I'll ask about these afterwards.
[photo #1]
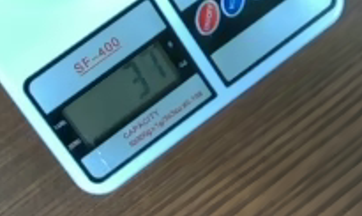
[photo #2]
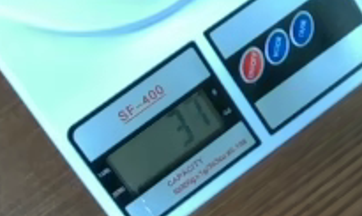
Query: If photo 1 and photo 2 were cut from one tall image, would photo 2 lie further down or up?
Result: up
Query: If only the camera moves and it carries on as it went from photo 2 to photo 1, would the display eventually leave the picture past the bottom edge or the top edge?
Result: the top edge
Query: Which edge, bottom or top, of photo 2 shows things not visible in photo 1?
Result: top
